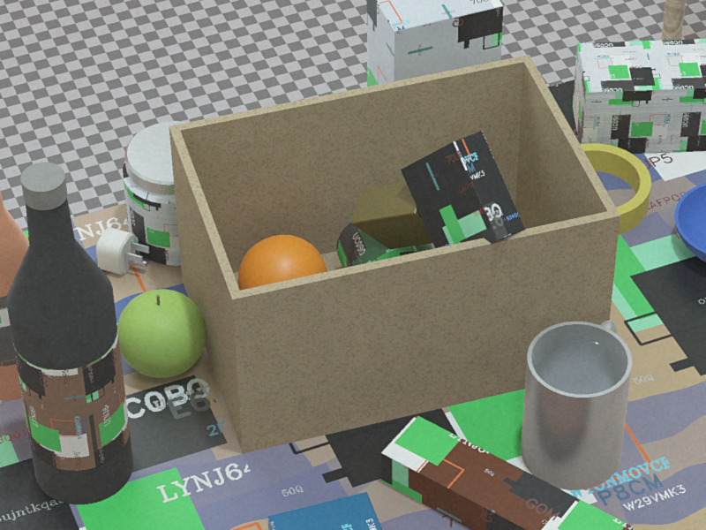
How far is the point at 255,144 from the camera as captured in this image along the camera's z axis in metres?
1.76

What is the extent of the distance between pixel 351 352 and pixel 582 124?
1.280 ft

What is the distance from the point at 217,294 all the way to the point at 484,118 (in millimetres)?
296

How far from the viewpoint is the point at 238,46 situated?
356.1 cm

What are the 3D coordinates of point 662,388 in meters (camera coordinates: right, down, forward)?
(0.246, 0.098, 1.761)

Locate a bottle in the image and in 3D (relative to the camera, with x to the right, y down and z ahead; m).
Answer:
(67, 352), at (-0.202, 0.062, 1.564)

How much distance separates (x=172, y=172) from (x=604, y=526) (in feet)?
1.52

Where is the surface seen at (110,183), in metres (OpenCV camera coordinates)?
(-0.365, -0.123, 3.329)

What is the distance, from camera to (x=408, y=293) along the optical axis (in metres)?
1.65

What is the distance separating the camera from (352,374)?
5.546 feet

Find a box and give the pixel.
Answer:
[462, 193]

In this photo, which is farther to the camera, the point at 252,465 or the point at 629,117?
the point at 629,117

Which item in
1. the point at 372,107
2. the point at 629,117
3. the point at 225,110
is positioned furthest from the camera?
the point at 225,110

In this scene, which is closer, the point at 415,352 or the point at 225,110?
the point at 415,352

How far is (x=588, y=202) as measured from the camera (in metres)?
1.70

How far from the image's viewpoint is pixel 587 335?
167.3cm

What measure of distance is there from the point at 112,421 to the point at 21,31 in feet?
6.73

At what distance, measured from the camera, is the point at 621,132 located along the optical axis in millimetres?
1943

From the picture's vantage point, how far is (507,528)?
163.0 centimetres
